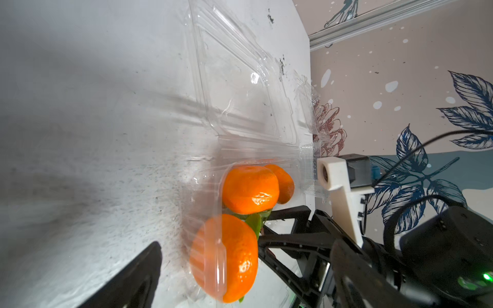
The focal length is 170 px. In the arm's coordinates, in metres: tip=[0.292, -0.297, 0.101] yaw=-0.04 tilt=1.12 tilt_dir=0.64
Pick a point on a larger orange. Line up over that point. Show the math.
Larger orange: pixel (250, 188)
Where the gripper would land: (155, 225)
Error right in the image: about 0.061 m
Error up in the image: about 0.025 m
Image right, in the arm's axes = (cos(yaw), sin(yaw)) = (cos(-0.04), sin(-0.04)) = (0.999, -0.040)
Image up, in the arm's axes = (-sin(yaw), cos(yaw)) = (0.040, 0.999)
Move = error right * image right + error up * image up = 0.061 * (0.999, -0.040) + 0.025 * (0.040, 0.999) = (0.062, 0.023) m
Goal = tip + move = (0.292, -0.297) + (0.062, 0.023) = (0.354, -0.274) m
Distance to move = sqrt(0.062^2 + 0.023^2) = 0.066 m
Lined up already (within 0.02 m)? 0.066 >= 0.02, so no
